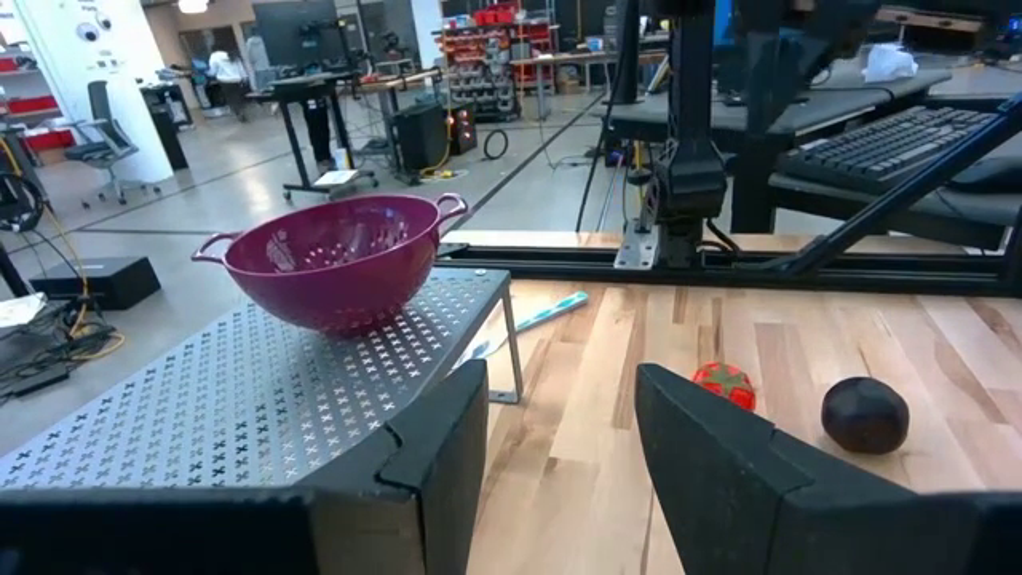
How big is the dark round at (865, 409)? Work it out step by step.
True span ≈ 5.6 cm
Edges: (861, 453), (869, 378)
Span in the image = √((869 − 861)² + (453 − 378)²) = 75 px
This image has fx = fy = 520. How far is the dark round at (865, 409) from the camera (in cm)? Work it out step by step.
Distance = focal length × true span / span in the image = 520 × 5.6 / 75 = 38.8 cm
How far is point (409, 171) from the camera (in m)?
4.253
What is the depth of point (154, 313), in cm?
266.9
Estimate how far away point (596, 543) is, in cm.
35.4
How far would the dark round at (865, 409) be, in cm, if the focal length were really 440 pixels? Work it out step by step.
Distance = focal length × true span / span in the image = 440 × 5.6 / 75 = 32.9 cm
